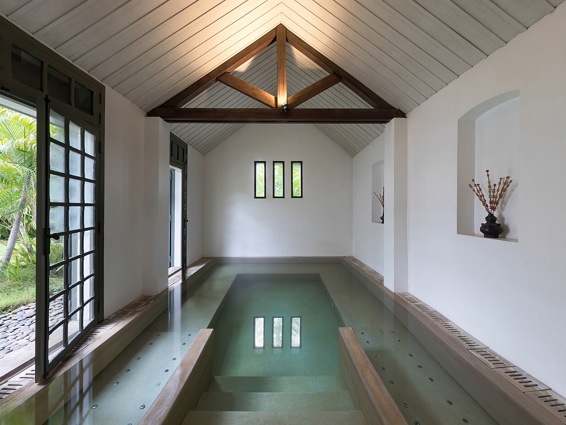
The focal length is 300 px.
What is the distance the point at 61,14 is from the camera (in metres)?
2.17

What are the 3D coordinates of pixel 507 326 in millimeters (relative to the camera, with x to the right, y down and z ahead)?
(1837, 938, 2552)

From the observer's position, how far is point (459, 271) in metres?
3.26

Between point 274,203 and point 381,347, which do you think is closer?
point 381,347

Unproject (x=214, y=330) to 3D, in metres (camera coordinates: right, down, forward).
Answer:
(-0.87, 1.49, 3.75)

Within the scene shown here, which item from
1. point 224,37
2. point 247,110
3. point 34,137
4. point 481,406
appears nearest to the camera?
point 481,406

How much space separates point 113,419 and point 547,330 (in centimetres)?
297

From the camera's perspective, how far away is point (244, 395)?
2316 mm

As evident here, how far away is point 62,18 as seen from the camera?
220cm

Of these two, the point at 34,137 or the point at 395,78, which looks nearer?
the point at 395,78

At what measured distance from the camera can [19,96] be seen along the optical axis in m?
2.02

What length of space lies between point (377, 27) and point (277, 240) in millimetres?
5713

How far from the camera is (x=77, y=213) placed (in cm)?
262

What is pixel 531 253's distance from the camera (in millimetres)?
2332

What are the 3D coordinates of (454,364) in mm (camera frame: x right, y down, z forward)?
(1438, 1282, 2599)

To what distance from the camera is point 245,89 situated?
4245 mm

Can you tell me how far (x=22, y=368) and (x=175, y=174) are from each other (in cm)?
466

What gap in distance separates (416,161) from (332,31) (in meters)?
2.03

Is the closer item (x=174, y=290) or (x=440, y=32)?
(x=440, y=32)

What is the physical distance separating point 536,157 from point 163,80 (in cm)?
386

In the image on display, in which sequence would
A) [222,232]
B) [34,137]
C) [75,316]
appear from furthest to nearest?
[222,232] > [34,137] > [75,316]

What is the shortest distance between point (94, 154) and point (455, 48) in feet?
12.0

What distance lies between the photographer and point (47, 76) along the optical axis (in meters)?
2.29
